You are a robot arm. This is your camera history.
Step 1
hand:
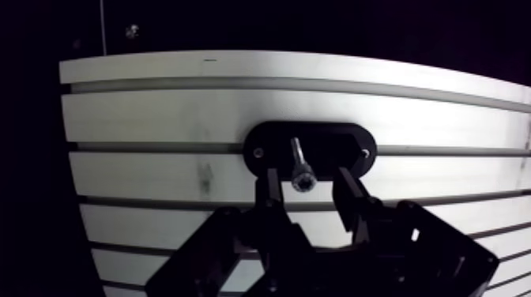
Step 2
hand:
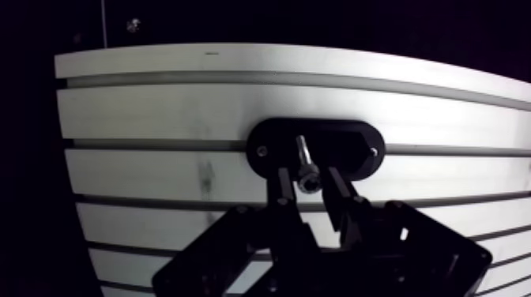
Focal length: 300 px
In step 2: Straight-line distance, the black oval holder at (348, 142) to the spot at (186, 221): fourteen centimetres.
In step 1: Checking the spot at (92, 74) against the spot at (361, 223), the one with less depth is the spot at (361, 223).
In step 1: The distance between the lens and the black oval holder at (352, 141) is twenty-two centimetres.
